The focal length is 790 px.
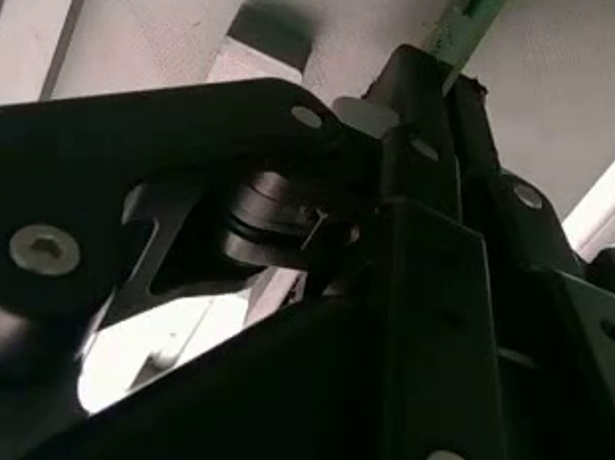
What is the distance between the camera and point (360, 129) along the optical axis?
122 millimetres

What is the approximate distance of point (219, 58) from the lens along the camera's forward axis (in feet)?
0.515

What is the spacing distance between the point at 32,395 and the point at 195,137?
38mm

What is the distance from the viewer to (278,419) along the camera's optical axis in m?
0.073

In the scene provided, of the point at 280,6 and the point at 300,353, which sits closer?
the point at 300,353

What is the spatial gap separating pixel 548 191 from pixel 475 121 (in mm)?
49

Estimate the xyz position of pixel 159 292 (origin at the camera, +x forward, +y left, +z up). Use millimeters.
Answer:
(108, 19, -8)

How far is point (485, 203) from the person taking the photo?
0.121 meters

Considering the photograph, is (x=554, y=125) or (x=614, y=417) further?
(x=554, y=125)

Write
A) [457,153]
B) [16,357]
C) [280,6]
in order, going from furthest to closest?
[280,6] > [457,153] > [16,357]

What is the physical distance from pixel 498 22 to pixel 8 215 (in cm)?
11.1

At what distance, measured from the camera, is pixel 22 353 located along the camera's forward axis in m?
0.070

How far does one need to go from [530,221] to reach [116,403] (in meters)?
0.071

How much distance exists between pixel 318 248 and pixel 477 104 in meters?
0.054

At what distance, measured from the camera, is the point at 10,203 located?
7.8cm

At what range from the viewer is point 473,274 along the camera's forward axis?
91 mm

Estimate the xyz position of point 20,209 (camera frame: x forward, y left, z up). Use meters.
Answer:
(0.077, 0.027, 0.002)

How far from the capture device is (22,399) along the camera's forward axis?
2.85 inches

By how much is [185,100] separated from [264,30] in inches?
2.35

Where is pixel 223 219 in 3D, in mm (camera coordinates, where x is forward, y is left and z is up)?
(110, 11, 2)

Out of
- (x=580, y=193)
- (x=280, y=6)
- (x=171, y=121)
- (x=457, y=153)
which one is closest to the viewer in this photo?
(x=171, y=121)

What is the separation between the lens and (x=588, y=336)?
0.089 metres
